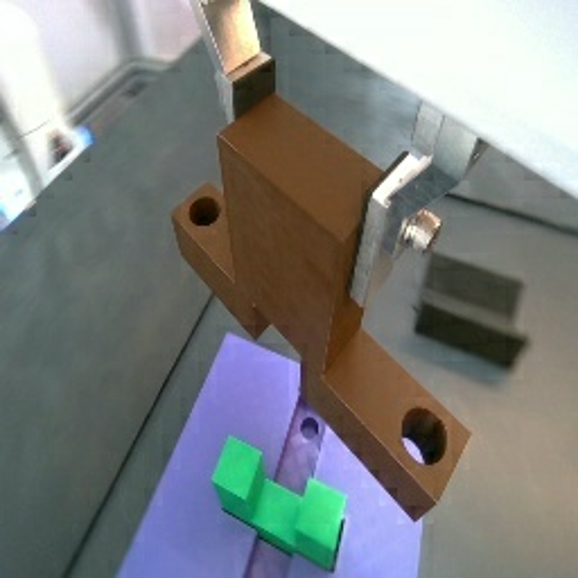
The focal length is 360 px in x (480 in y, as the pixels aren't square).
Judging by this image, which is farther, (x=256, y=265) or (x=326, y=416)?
(x=326, y=416)

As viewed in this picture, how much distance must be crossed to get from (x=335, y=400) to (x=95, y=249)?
33.4 cm

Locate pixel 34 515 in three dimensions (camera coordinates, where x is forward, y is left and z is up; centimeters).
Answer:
(32.6, 23.0, -15.7)

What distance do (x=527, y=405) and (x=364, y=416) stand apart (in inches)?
13.59

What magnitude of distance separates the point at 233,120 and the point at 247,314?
9.1 centimetres

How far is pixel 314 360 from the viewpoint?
0.571 ft

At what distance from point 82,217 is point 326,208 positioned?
0.364 meters

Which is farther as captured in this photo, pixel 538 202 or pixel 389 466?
pixel 538 202

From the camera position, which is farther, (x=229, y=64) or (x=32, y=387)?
(x=32, y=387)

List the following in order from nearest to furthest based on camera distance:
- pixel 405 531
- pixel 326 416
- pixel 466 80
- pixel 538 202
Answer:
pixel 466 80 → pixel 326 416 → pixel 405 531 → pixel 538 202

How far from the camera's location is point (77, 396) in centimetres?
36.5

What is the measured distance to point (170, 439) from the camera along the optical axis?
40.5 centimetres

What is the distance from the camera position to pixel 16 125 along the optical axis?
1.513 feet

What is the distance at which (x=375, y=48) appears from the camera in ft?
0.243

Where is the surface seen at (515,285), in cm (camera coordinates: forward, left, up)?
(45.3, -30.2, 0.6)

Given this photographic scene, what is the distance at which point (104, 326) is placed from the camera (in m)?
0.395

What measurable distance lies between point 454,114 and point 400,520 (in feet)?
0.989

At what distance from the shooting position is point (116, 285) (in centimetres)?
41.0

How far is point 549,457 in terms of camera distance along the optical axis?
376 mm

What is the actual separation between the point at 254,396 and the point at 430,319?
0.231 m

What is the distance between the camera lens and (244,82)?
144mm

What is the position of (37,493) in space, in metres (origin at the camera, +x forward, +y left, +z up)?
(0.330, 0.231, -0.143)

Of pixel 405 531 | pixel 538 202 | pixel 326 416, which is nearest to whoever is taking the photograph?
pixel 326 416
